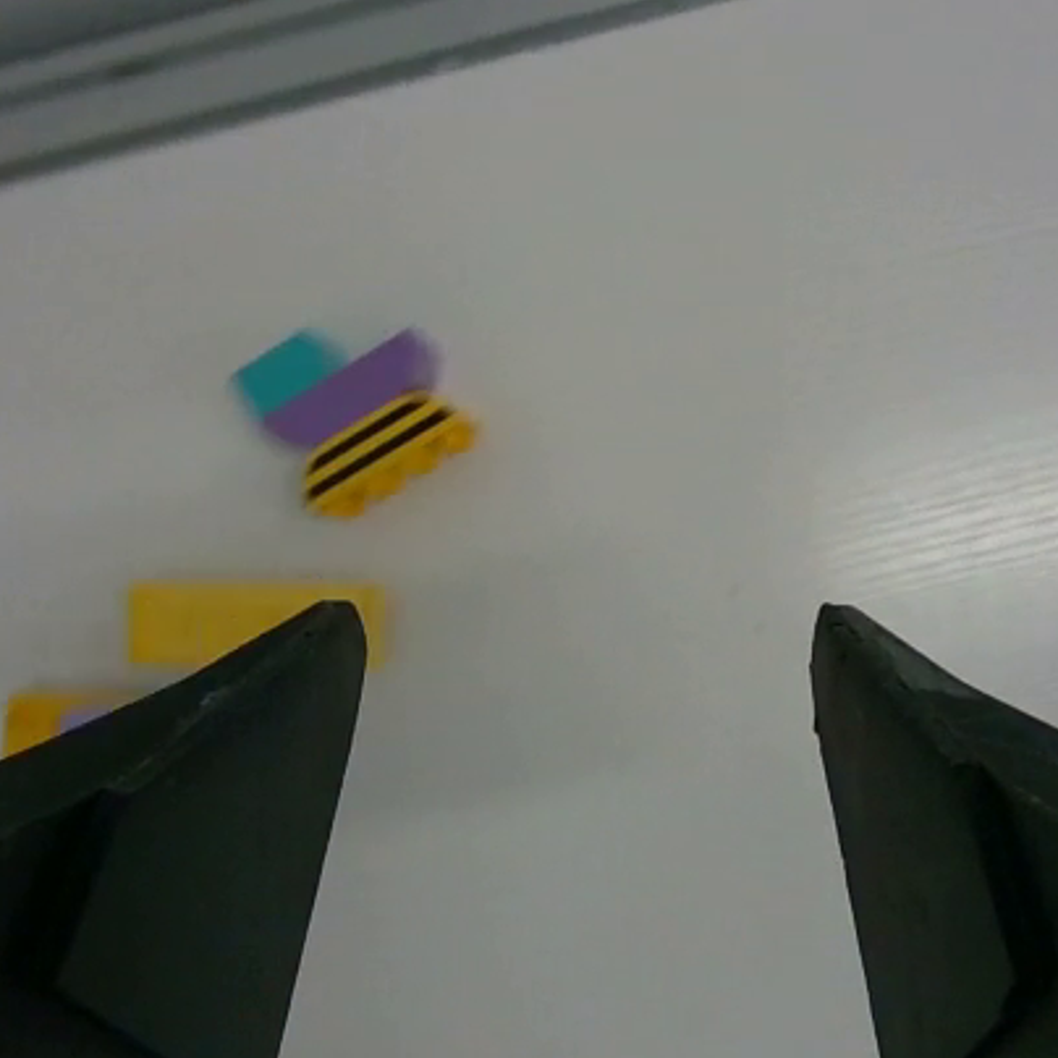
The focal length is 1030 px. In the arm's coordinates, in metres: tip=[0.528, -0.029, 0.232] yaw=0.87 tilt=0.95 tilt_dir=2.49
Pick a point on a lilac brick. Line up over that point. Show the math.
Lilac brick: at (401, 365)
Going straight down, the gripper lands at: (652, 593)
Offset right in the image ≈ -0.083 m
Offset up in the image ≈ 0.079 m
Image right, in the arm's axes = (cos(yaw), sin(yaw)) = (cos(0.87), sin(0.87)) = (0.645, 0.764)
Image up, in the arm's axes = (-sin(yaw), cos(yaw)) = (-0.764, 0.645)
Move = offset right × image right + offset up × image up = -0.083 × (0.645, 0.764) + 0.079 × (-0.764, 0.645) = (-0.114, -0.012) m
Goal = tip + move = (0.528, -0.029) + (-0.114, -0.012) = (0.414, -0.041) m
Length of the move = √((-0.114)² + (-0.012)²) = 0.115 m
Already lined up (within 0.02 m)? 0.115 ≥ 0.02, so no
